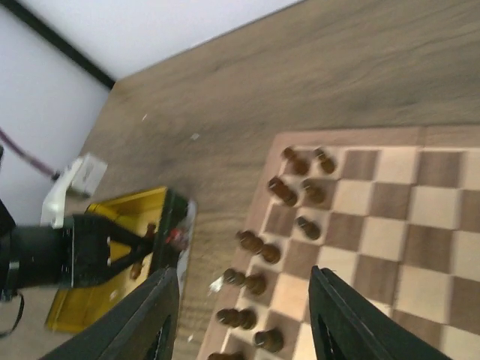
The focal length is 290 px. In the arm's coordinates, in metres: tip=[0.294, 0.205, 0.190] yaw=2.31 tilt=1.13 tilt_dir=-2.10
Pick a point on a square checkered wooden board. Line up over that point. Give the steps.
Square checkered wooden board: pixel (397, 217)
Spot straight below the gripper: (369, 338)
Offset right in the picture ~ 0.045 m
Offset up in the picture ~ 0.077 m
Picture right, in the arm's axes = (cos(yaw), sin(yaw)) = (cos(2.31), sin(2.31)) = (-0.674, 0.739)
Picture up, in the arm's axes = (-sin(yaw), cos(yaw)) = (-0.739, -0.674)
Move = offset right * picture right + offset up * picture up = 0.045 * (-0.674, 0.739) + 0.077 * (-0.739, -0.674) = (-0.087, -0.019) m
Goal = tip + move = (0.294, 0.205) + (-0.087, -0.019) = (0.207, 0.186) m
Length of the move = sqrt((-0.087)**2 + (-0.019)**2) = 0.089 m
Lined up before the move (within 0.02 m)? 0.089 >= 0.02, so no
